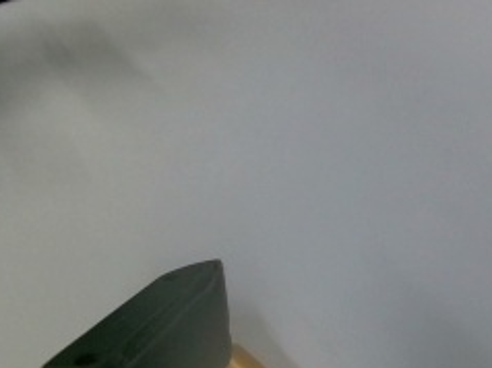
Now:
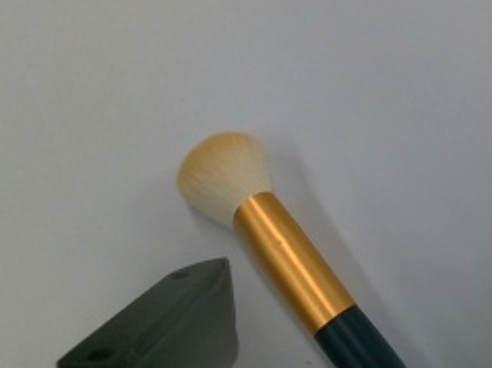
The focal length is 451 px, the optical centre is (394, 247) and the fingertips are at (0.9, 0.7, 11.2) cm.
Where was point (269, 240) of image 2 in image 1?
out of view
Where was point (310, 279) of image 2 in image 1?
out of view
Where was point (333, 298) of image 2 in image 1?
out of view
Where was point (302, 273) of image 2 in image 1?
out of view
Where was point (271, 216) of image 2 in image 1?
[239, 360]
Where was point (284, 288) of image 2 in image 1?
out of view
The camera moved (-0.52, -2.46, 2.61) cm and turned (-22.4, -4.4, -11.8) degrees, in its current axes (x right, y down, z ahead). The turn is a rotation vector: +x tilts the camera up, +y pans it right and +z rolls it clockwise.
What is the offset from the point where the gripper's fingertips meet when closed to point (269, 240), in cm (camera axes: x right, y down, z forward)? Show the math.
In image 1: out of view, so can't triangulate
Depth by eye ≈ 13.8 cm
Right of the camera = (x - centre x) * depth / focal length = (269 - 394) * 13.8 / 451 = -3.8 cm
Down from the camera = (y - centre y) * depth / focal length = (240 - 247) * 13.8 / 451 = -0.2 cm
From the fingertips = (right, down, depth) - fingertips = (-3.8, -0.2, 13.8) - (0.9, 0.7, 11.2) = (-4.7, -0.9, 2.6) cm
Would the fingertips close on that exact spot? no
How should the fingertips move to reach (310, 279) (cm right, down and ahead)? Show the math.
In image 1: out of view, so can't triangulate
Depth by eye ≈ 13.6 cm
Right of the camera = (x - centre x) * depth / focal length = (310 - 394) * 13.6 / 451 = -2.5 cm
Down from the camera = (y - centre y) * depth / focal length = (279 - 247) * 13.6 / 451 = 1.0 cm
From the fingertips = (right, down, depth) - fingertips = (-2.5, 1.0, 13.6) - (0.9, 0.7, 11.2) = (-3.4, 0.3, 2.4) cm
Would the fingertips close on that exact spot? no
